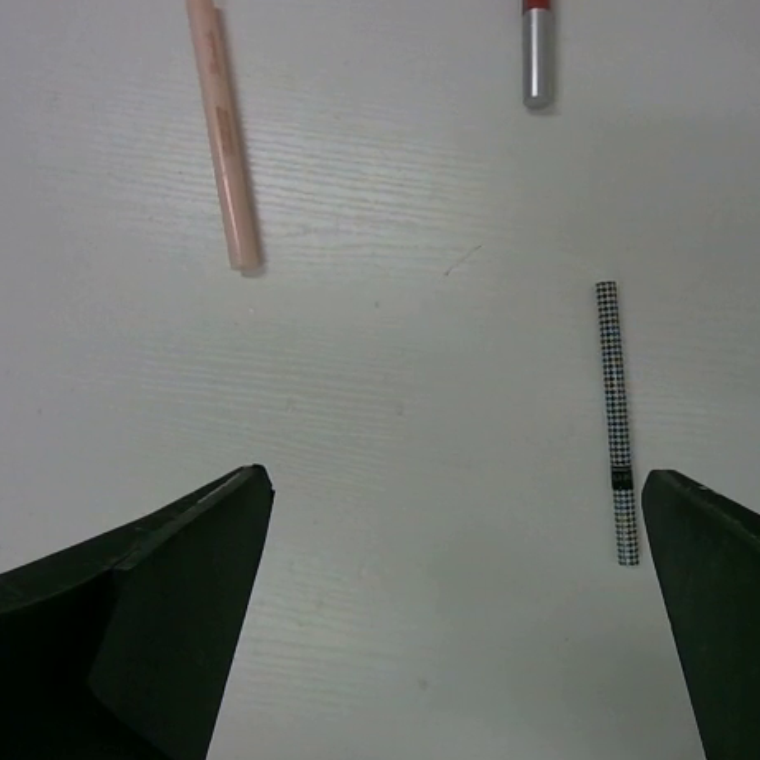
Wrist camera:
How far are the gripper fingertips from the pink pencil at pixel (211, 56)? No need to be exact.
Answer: 0.26 m
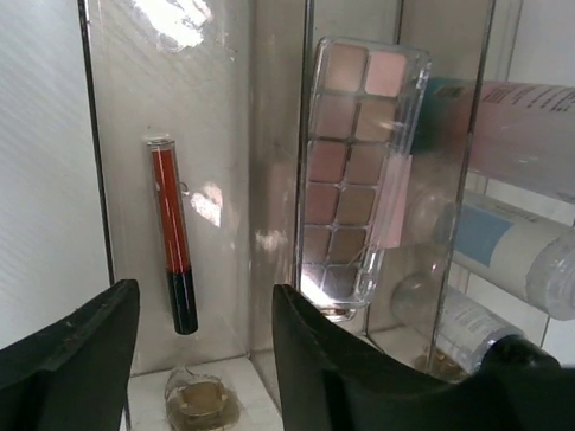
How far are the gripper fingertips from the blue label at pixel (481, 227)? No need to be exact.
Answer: 0.16 m
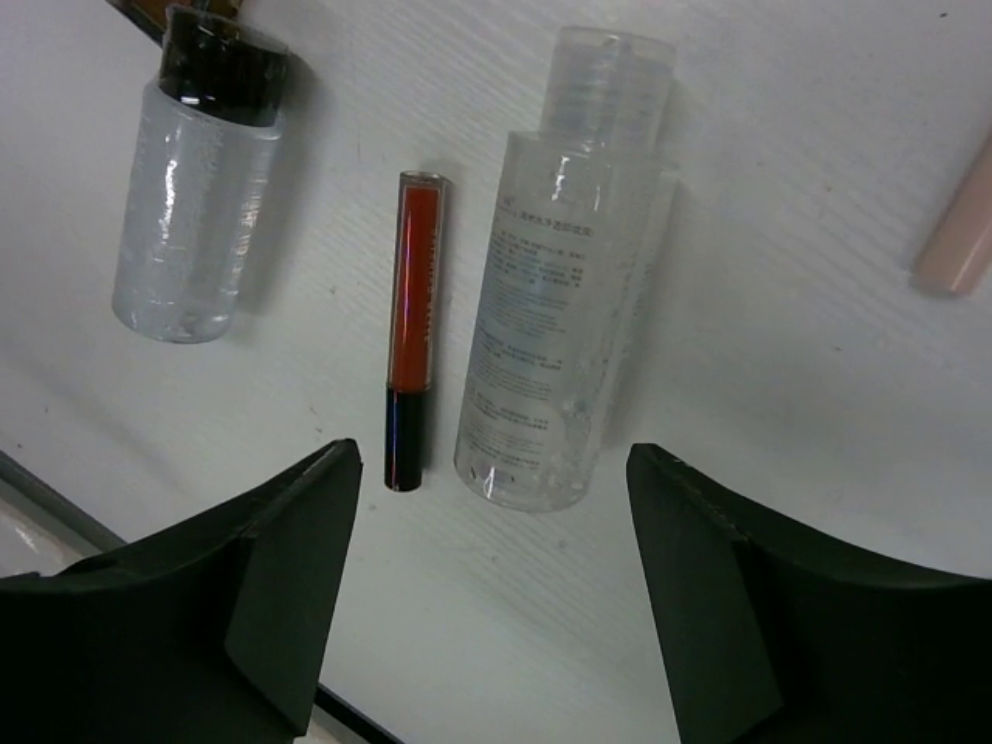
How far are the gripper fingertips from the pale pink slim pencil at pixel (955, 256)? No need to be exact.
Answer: 0.12 m
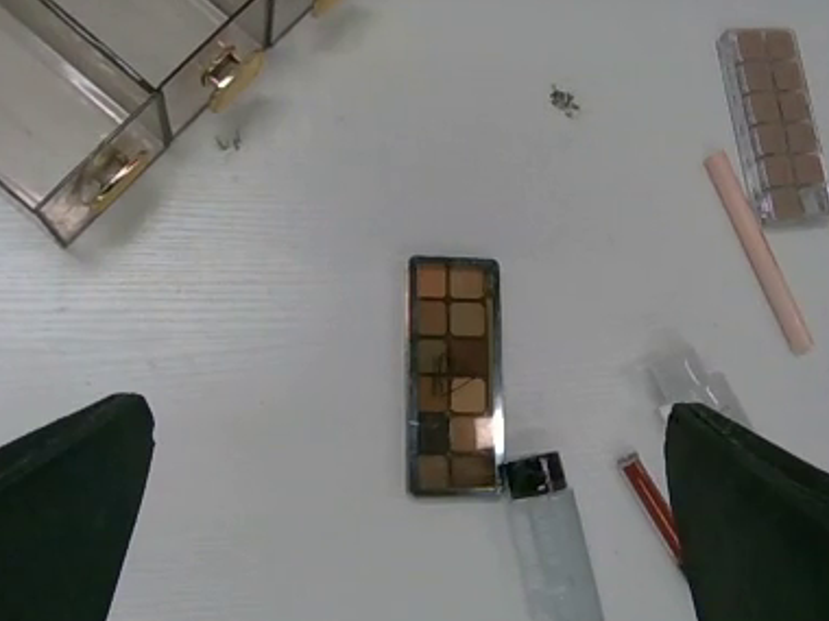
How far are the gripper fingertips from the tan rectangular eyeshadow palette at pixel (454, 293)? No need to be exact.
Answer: 0.32 m
